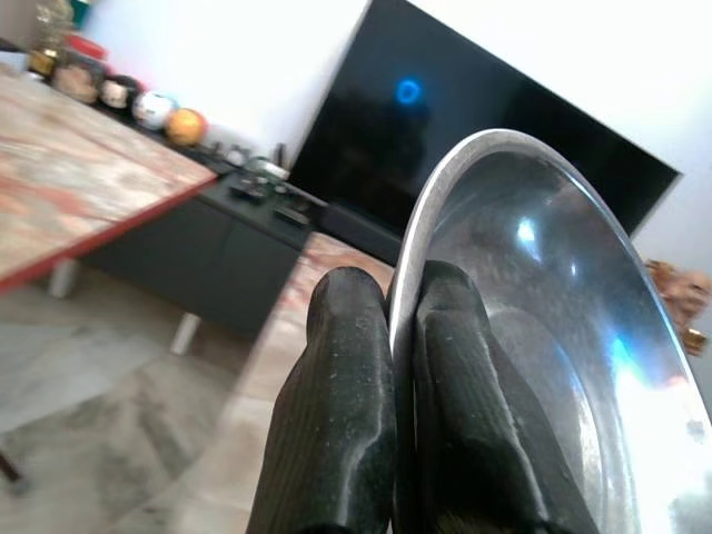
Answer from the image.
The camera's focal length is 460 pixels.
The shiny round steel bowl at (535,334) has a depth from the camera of 18.6 centimeters.
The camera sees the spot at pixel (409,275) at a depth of 8.8 centimeters.
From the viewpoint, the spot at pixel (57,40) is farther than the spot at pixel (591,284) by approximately 95.3 centimeters.
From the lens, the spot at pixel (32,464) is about 88.9 centimeters away.
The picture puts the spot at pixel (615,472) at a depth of 18.8 centimeters.
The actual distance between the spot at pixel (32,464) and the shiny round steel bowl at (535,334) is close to 107.6 centimeters.
